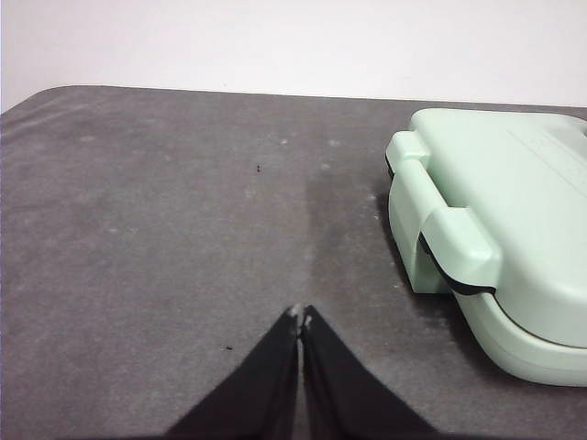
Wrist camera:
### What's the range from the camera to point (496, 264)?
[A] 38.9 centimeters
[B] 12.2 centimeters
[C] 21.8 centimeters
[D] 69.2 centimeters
[C] 21.8 centimeters

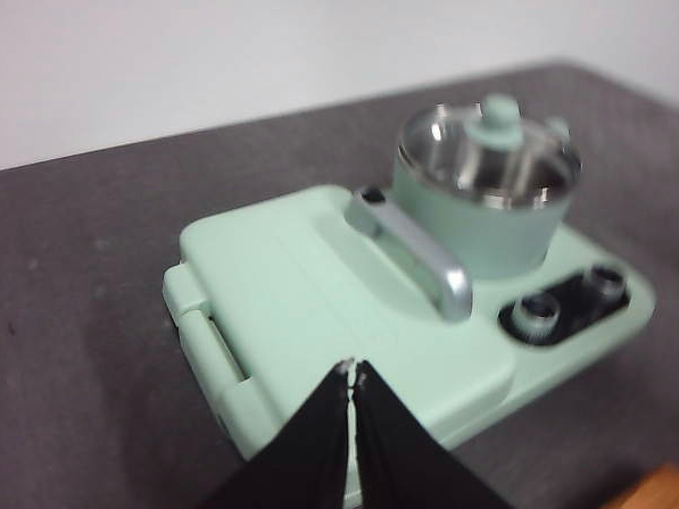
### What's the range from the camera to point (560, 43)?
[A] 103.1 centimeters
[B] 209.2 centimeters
[A] 103.1 centimeters

